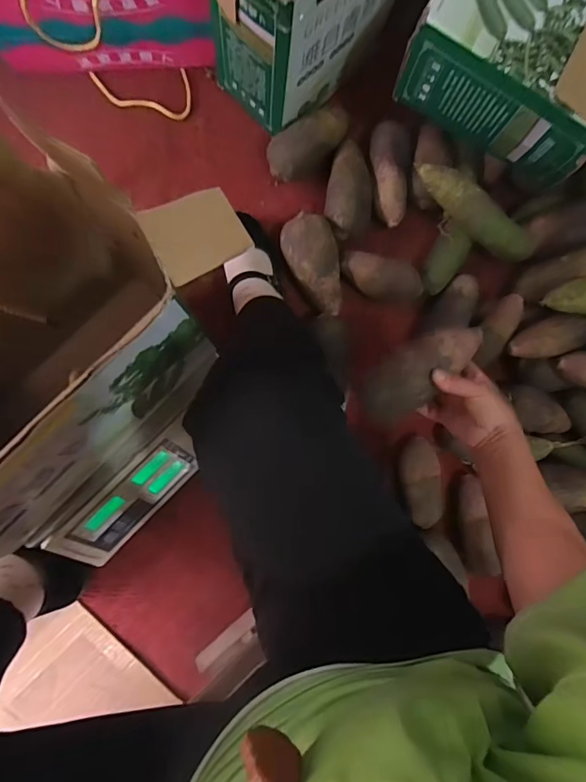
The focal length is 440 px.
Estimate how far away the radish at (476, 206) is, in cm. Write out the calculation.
Endpoints: (422, 164), (524, 259)
True size ≈ 21.9 cm
Size in the image = √((524 - 422)² + (259 - 164)²) = 139 px
Distance = focal length · true size / size in the image = 440 · 21.9 / 139 = 69.3 cm
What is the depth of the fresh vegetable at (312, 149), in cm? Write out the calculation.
Endpoints: (270, 172), (349, 118)
True size ≈ 15.2 cm
Size in the image = √((349 - 270)² + (172 - 118)²) = 96 px
Distance = focal length · true size / size in the image = 440 · 15.2 / 96 = 69.7 cm
